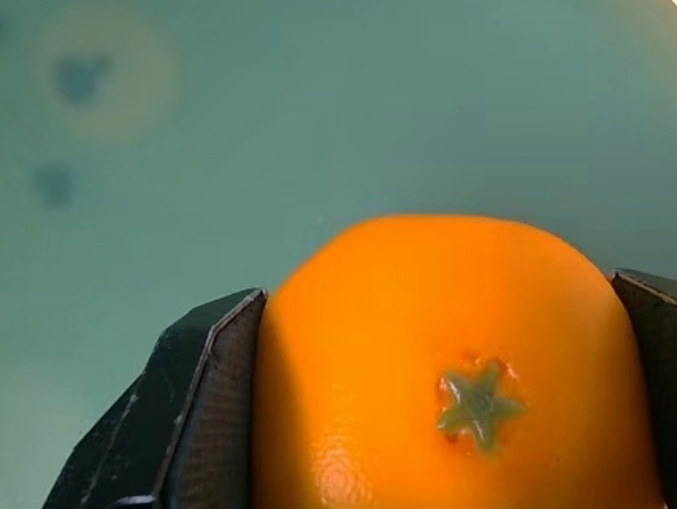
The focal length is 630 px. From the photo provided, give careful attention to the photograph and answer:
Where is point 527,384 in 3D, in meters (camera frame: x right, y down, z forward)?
(0.023, 0.016, 0.073)

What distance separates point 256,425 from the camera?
8.2 cm

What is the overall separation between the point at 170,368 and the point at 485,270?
1.60 inches

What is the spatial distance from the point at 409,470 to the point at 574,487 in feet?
0.063

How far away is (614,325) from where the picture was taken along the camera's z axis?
82 mm

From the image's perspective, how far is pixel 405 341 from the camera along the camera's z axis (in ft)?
0.250

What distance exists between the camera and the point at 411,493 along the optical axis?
0.070 meters

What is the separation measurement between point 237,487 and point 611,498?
0.045 m

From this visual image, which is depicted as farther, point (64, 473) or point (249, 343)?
point (249, 343)

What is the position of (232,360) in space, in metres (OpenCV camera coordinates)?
(-0.013, 0.013, 0.078)

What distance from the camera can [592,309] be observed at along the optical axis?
0.081 meters

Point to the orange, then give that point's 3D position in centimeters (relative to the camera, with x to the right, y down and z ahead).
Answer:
[455, 428], at (1.4, 2.0, 7.1)

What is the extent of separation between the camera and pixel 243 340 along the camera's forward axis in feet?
0.274

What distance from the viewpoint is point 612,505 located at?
7.2 centimetres

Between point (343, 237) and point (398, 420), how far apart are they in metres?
0.030

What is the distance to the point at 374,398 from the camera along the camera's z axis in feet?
0.243
